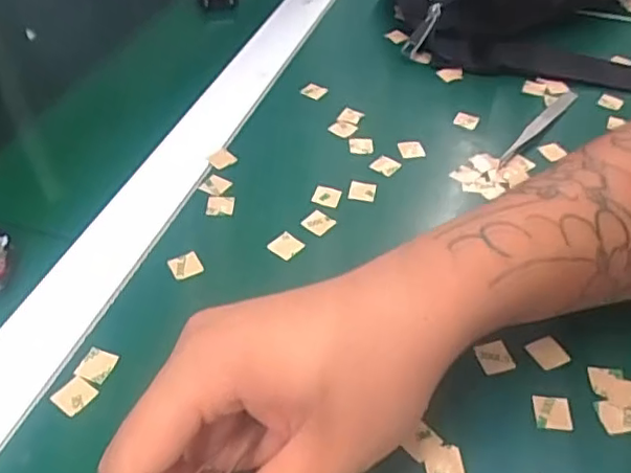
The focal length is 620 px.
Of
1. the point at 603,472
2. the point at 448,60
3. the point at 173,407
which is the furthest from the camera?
the point at 448,60

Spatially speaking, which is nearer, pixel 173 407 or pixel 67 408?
pixel 173 407

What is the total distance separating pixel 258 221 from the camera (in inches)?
13.95

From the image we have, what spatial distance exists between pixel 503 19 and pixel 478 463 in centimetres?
34.6

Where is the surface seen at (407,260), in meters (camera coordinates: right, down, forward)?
(0.035, 0.009, 0.234)

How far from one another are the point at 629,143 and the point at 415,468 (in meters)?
0.173

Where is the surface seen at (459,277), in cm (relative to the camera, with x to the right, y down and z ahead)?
(5.2, 1.5, 22.5)

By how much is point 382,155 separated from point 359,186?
0.119 ft

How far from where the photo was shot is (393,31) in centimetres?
51.5

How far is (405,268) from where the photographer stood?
22.8cm

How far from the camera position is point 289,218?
354mm

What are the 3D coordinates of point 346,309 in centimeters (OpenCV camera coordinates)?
(1.1, 2.5, 20.9)

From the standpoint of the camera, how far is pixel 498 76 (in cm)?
47.2

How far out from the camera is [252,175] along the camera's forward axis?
1.253 feet

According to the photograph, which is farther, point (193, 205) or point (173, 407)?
point (193, 205)

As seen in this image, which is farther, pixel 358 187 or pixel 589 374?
pixel 358 187

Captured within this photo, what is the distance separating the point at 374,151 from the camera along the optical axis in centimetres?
40.1

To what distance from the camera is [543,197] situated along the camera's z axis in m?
0.256

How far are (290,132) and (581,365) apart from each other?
229mm

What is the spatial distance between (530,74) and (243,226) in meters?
0.267

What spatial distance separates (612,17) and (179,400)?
0.534 m

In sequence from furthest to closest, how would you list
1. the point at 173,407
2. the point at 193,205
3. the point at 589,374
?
1. the point at 193,205
2. the point at 589,374
3. the point at 173,407

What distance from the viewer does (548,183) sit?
264 millimetres
